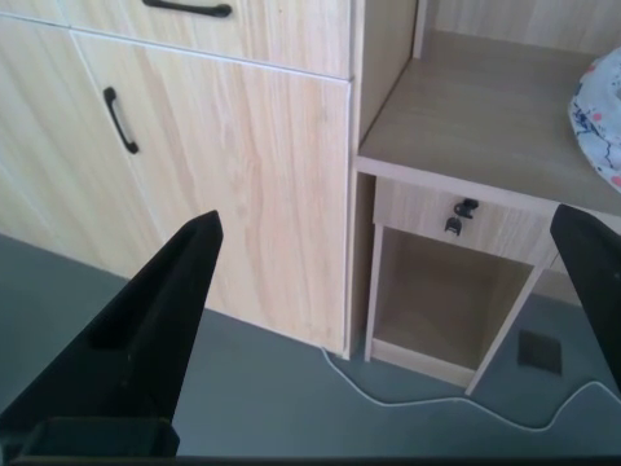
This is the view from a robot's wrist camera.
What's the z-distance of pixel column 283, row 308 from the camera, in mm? Maybe 941 mm.
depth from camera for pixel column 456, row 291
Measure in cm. The depth is 103.4 cm.
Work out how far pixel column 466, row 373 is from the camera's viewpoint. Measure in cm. Around 92.8 cm.
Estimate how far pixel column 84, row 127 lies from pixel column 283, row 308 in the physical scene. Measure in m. roughly 0.512 m
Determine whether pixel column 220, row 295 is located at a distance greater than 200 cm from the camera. No
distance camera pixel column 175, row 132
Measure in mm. 684 mm, roughly.
